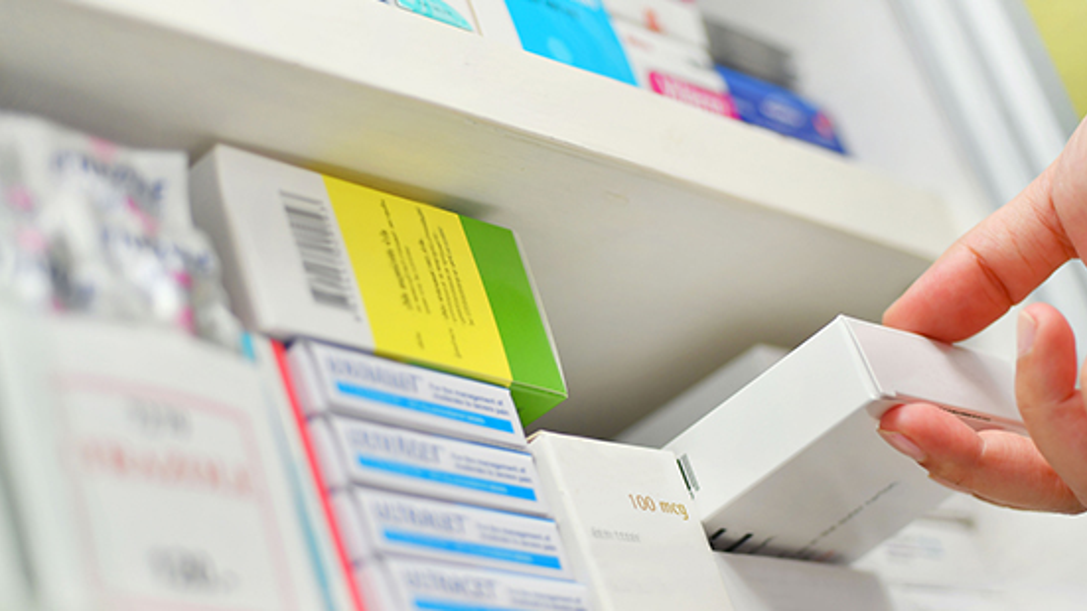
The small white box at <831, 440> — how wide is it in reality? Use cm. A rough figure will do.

6

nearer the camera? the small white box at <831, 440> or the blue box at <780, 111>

small white box

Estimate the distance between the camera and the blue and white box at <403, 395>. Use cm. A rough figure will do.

41

